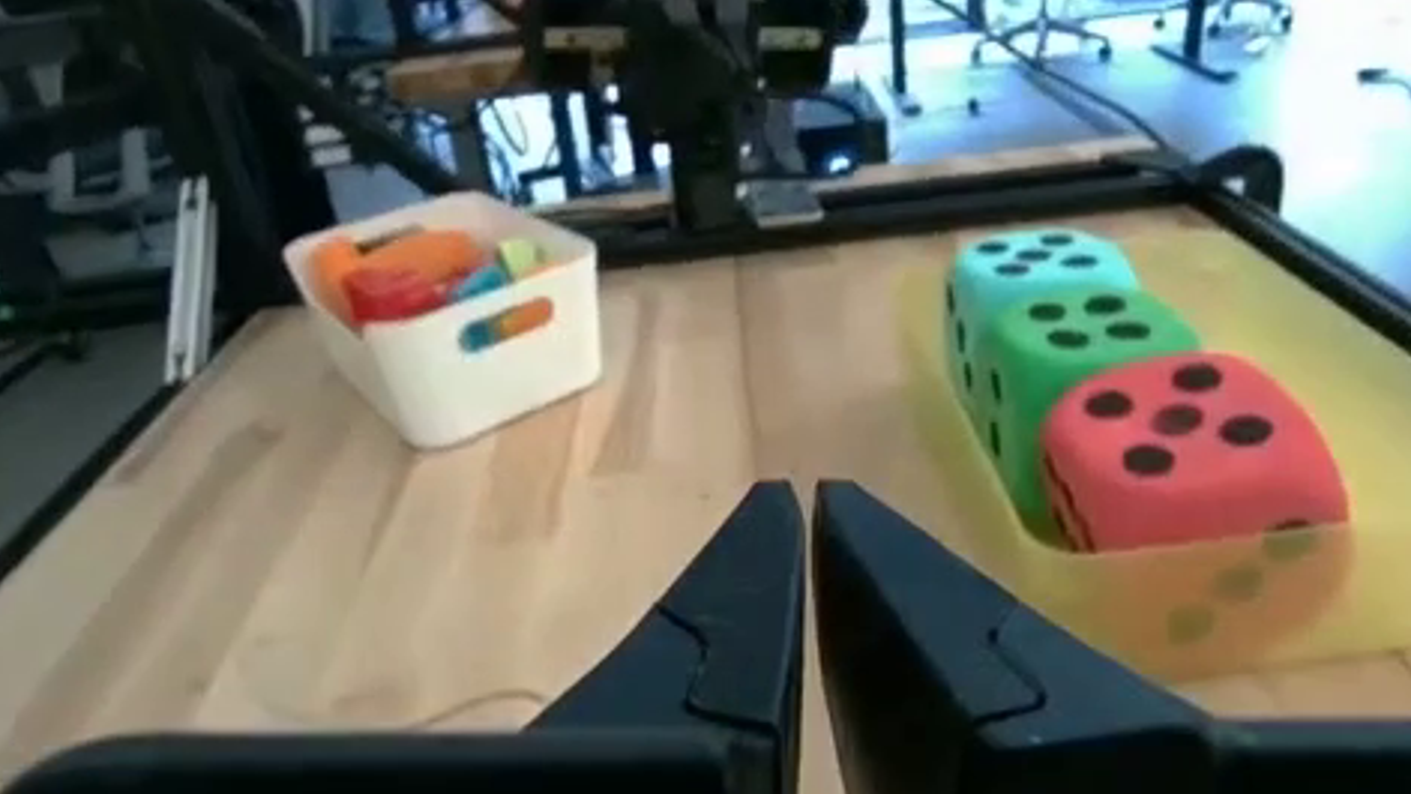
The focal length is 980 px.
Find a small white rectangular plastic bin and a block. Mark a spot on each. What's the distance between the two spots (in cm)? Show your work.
Small white rectangular plastic bin: at (444, 391), depth: about 52.1 cm
Block: at (1017, 265), depth: about 47.1 cm
Gap in the image plane: about 29.7 cm
Depth gap = 52.1 - 47.1 = 5.0 cm
Distance = sqrt(gap in the image plane^2 + depth gap^2) = sqrt(29.7^2 + 5.0^2) = 30.1 cm
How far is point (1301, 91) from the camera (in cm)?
385.9
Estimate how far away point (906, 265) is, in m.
0.698
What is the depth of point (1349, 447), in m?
0.434
